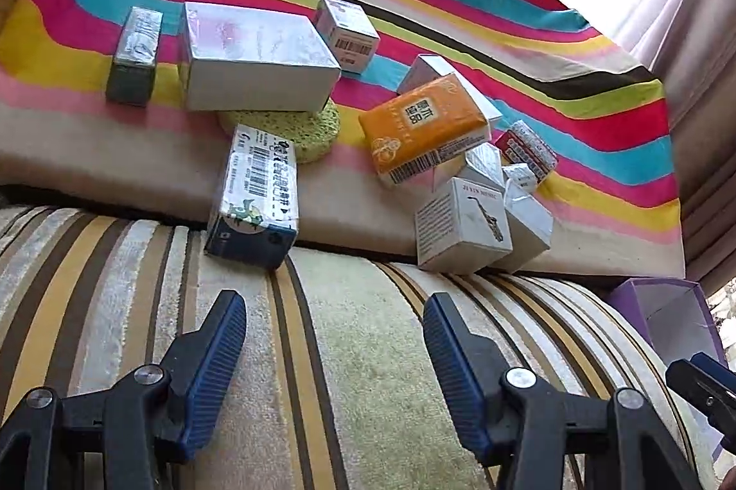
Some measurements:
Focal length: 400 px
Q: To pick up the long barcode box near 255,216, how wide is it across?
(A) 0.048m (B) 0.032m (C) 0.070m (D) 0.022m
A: B
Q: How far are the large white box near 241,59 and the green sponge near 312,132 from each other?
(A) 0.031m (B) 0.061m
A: B
